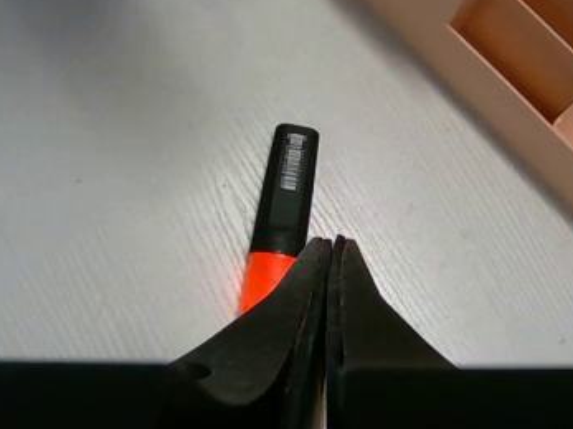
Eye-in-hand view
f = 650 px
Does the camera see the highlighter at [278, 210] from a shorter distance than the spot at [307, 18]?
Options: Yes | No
Yes
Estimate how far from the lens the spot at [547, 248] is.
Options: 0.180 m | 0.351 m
0.351 m
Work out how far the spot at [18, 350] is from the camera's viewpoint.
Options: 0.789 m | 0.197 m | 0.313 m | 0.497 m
0.313 m
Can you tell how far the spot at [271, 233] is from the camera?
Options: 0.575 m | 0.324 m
0.324 m
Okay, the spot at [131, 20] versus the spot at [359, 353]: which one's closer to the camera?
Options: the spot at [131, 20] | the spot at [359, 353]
the spot at [359, 353]
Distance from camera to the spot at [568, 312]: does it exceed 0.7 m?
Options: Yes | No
No
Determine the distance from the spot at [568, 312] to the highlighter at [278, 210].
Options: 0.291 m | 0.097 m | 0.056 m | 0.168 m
0.168 m
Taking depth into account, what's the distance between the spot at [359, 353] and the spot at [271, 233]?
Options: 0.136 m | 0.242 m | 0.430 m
0.242 m
